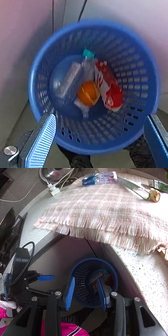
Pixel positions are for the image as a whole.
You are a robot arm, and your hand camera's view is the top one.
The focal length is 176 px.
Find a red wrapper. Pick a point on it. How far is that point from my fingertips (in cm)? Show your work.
Where the fingertips would meet: pixel (98, 118), depth ≈ 13.1 cm
Red wrapper: pixel (109, 88), depth ≈ 44.4 cm
Forward = object depth - fingertip depth = 44.4 - 13.1 = 31.3 cm
Right of the fingertips ≈ 2.7 cm
Down from the fingertips ≈ 0.4 cm
Total distance = sqrt(forward^2 + right^2 + down^2) = sqrt(31.3^2 + 2.7^2 + 0.4^2) = 31.4 cm
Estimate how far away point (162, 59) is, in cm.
38.1
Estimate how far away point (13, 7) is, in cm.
16.6
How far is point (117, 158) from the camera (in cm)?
82.8
